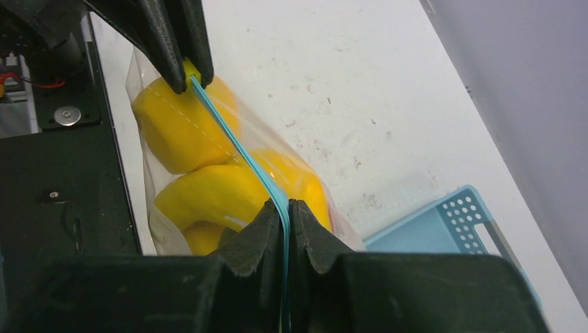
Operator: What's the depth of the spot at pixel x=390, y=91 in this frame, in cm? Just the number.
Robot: 60.0
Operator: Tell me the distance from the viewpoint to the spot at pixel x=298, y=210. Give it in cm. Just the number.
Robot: 11.5
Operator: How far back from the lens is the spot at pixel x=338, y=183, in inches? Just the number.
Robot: 19.5
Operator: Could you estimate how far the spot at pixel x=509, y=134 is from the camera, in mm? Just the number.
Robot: 651
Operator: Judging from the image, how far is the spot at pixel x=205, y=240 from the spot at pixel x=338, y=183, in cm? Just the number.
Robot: 34.4
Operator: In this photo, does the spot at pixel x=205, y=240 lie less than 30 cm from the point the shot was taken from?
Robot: yes
